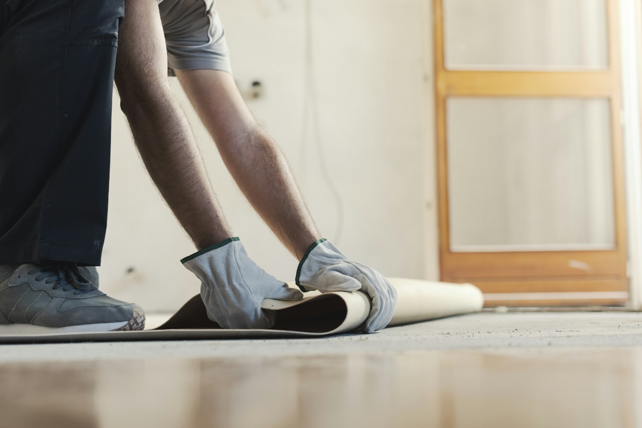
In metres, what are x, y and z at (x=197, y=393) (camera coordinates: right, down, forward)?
(-0.08, 0.11, 0.33)

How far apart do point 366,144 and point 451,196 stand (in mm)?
540

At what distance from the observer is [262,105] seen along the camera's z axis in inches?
117

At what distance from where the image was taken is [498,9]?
304cm

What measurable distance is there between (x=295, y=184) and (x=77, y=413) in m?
0.82

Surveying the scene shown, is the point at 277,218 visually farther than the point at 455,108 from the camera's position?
No

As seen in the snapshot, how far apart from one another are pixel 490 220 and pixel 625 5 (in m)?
1.37

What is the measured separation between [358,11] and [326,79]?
1.38 feet

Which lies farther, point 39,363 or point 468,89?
point 468,89

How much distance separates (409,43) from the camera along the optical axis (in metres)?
3.03

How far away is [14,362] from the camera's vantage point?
1.66ft

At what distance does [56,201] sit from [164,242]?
2.07 metres

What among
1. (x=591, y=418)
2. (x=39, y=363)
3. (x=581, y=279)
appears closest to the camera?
(x=591, y=418)

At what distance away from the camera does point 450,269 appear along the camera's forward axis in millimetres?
2852

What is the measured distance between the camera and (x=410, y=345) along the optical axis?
59 cm

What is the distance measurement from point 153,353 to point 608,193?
2.96 m

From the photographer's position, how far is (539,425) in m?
0.26

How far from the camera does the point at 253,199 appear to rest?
1107 millimetres

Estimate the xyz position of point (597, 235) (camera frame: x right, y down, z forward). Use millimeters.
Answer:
(1500, 118, 2959)

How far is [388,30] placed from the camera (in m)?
3.04

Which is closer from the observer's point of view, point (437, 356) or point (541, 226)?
point (437, 356)

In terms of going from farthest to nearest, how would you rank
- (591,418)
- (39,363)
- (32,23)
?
1. (32,23)
2. (39,363)
3. (591,418)

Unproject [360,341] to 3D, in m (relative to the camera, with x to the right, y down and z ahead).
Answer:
(0.05, 0.15, 0.66)
